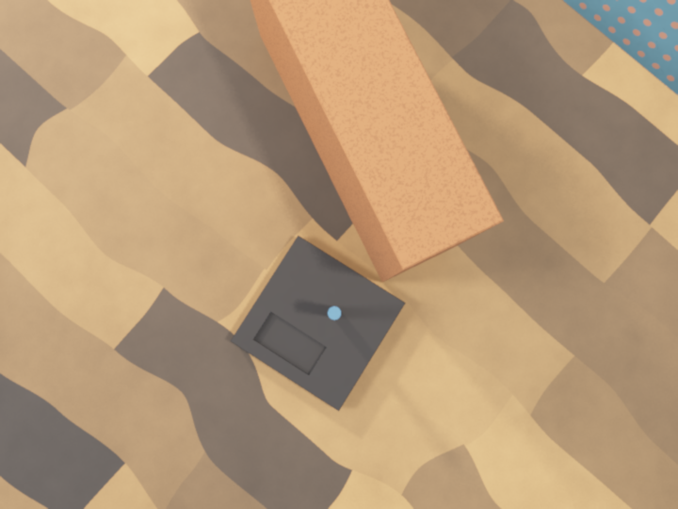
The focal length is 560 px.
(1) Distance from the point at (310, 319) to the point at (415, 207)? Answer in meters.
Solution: 0.145 meters.
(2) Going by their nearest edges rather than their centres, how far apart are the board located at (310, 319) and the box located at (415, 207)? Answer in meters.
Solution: 0.005 meters.
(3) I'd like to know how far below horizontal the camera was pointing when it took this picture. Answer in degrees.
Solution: 85°.
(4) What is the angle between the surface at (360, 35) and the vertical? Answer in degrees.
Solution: 90°.
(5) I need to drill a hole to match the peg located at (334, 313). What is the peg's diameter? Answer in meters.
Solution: 0.008 meters.
